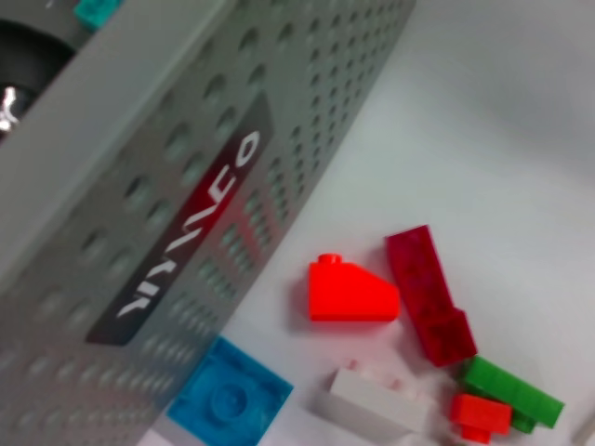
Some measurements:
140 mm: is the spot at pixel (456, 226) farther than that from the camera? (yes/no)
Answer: yes
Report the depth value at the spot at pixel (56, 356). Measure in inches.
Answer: 3.7 in
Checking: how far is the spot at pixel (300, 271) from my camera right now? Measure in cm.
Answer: 21.3 cm
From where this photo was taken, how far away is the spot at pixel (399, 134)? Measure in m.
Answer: 0.228 m
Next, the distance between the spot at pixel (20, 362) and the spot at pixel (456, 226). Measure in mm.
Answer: 168 mm
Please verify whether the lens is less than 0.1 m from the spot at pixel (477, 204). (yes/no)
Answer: no
